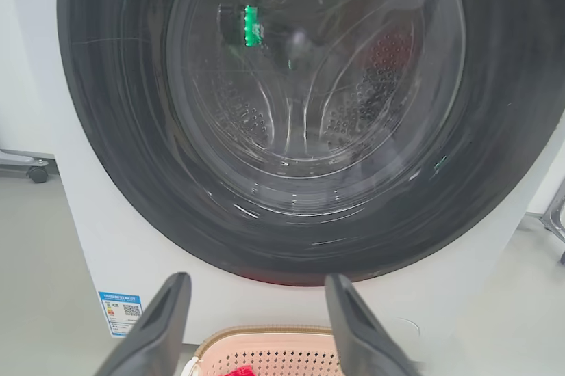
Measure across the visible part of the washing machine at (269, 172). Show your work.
True size ≈ 56.1 cm
Opposite edges: (60, 172), (544, 172)
Apparent size = 544 - 60 = 484 px
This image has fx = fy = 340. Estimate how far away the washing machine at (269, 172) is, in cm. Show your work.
Distance = focal length × true size / apparent size = 340 × 56.1 / 484 = 39.4 cm
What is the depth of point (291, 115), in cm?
38.9
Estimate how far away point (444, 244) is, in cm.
38.6
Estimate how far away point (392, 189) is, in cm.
39.1
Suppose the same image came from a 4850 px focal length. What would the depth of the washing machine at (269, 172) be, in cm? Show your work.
Distance = focal length × true size / apparent size = 4850 × 56.1 / 484 = 562.2 cm
